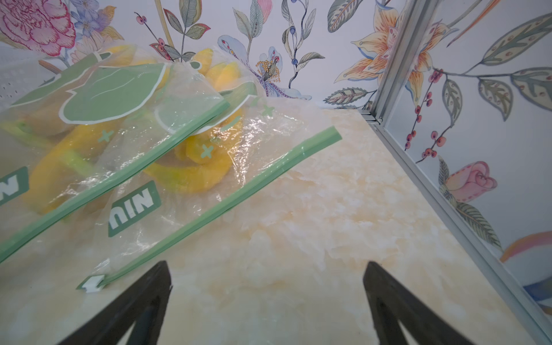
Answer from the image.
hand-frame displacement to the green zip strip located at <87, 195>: Left 14.0 cm, up 0.3 cm, forward 5.8 cm
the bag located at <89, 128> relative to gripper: Left 17.6 cm, up 3.4 cm, forward 11.7 cm
